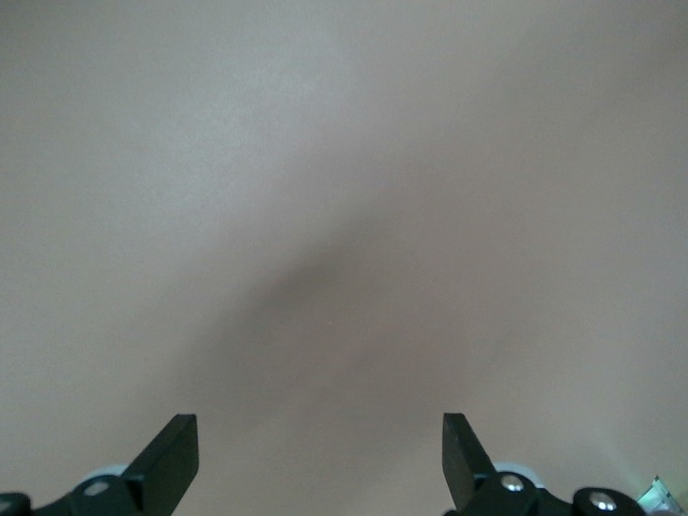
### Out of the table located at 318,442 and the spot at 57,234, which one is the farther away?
The table located at 318,442

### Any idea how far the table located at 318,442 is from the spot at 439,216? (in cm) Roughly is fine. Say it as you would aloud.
Twenty-six centimetres

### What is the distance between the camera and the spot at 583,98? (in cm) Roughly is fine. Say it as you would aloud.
Forty-two centimetres

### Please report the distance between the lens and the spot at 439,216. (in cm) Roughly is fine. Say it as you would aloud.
Forty-one centimetres

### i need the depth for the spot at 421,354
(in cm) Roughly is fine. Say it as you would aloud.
Forty-three centimetres

